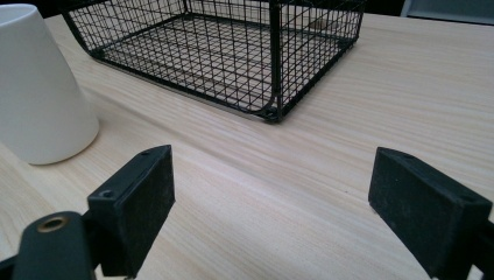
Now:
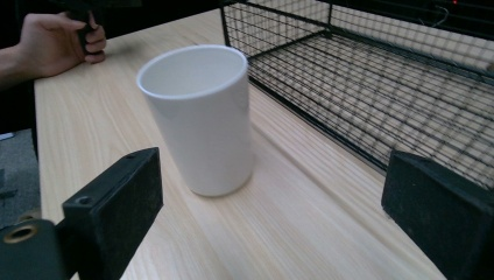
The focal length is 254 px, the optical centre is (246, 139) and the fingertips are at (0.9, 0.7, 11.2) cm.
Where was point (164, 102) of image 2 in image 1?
out of view
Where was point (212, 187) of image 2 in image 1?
[52, 155]
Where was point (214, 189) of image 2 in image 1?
[55, 156]
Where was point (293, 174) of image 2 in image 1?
[140, 126]
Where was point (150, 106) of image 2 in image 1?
out of view
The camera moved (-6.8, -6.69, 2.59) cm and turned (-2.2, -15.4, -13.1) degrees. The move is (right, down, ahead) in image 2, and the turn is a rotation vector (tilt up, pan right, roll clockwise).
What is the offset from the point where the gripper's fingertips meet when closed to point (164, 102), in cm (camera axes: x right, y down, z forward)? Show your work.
Same point in image 1: out of view, so can't triangulate
Depth ≈ 14.3 cm
Right of the camera = (x - centre x) * depth / focal length = (164 - 246) * 14.3 / 254 = -4.6 cm
Down from the camera = (y - centre y) * depth / focal length = (102 - 139) * 14.3 / 254 = -2.1 cm
Offset = (right, down, depth) - fingertips = (-4.6, -2.1, 14.3) - (0.9, 0.7, 11.2) = (-5.5, -2.8, 3.1) cm
Would closing now pinch that exact spot? no
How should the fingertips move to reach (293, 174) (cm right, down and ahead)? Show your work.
Same point in image 1: (140, 126)
Lens distortion: small
With the camera's turn undone = (140, 126) rotated by (2.2, 15.4, 13.1) degrees = (219, 103)
Disparity in x = 219 - 293 = -74 px
Pixels from centre = 219 - 246 = -27 px
Depth = (focal length * move right - pixels from centre * move ahead) / disparity = (254 * (-6.8) - (-27) * 2.59) / (-74) = (-1727.2 - (-69.93)) / (-74) = -1657.27 / (-74) = 22.4 cm
Right of the camera = (x - centre x) * depth / focal length = (293 - 246) * 22.4 / 254 = 4.1 cm
Down from the camera = (y - centre y) * depth / focal length = (174 - 139) * 22.4 / 254 = 3.1 cm
Offset = (right, down, depth) - fingertips = (4.1, 3.1, 22.4) - (0.9, 0.7, 11.2) = (3.2, 2.4, 11.2) cm
Would closing now pinch that exact spot? no
